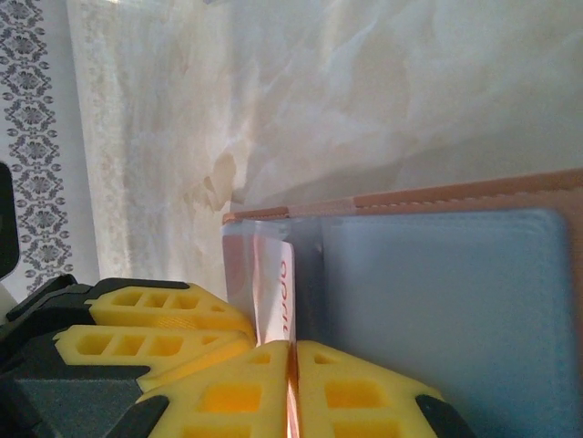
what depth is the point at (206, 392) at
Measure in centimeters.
6.6 cm
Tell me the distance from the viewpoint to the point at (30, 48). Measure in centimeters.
61.2 cm
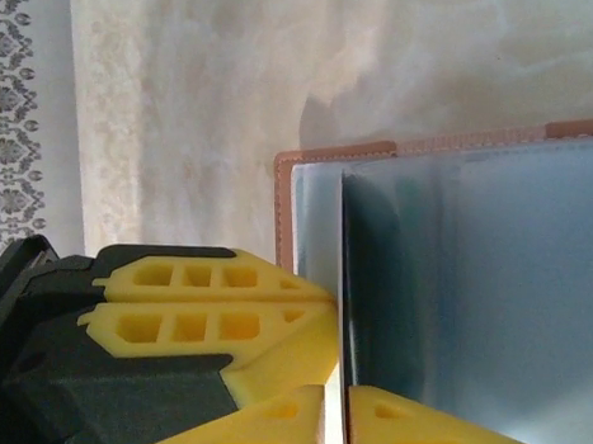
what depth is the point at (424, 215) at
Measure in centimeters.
11.8 cm
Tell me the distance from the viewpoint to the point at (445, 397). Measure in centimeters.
11.4 cm
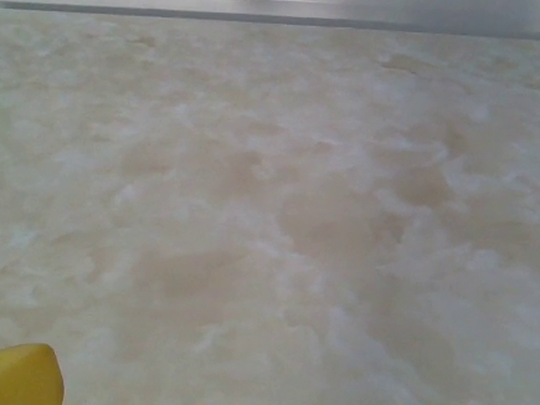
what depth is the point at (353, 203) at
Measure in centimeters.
28.8 cm
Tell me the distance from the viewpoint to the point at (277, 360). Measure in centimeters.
22.1 cm
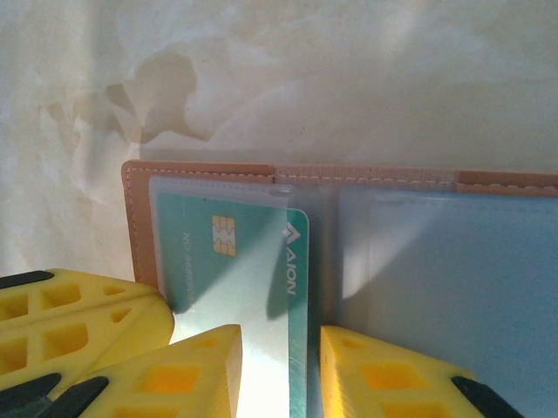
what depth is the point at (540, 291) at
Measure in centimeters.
6.9 cm
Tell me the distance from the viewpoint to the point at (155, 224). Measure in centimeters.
11.1 cm
